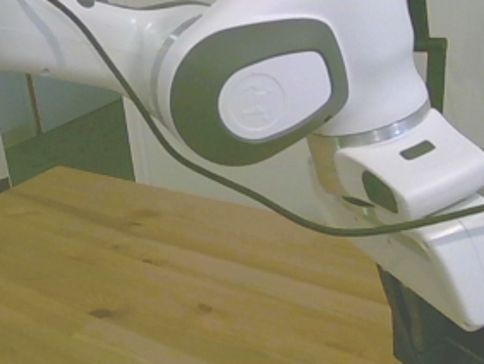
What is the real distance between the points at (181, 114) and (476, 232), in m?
0.186
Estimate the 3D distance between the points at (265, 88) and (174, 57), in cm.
5.8
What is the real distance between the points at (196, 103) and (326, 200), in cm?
21.6
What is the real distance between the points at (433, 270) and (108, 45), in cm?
26.3
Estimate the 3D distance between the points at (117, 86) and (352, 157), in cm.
17.8
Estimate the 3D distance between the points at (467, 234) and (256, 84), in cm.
15.1
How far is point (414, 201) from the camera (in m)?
0.389
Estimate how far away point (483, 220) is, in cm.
39.5
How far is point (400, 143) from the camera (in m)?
0.426
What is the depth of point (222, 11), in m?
0.409
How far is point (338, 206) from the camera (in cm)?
53.2
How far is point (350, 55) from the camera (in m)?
0.412
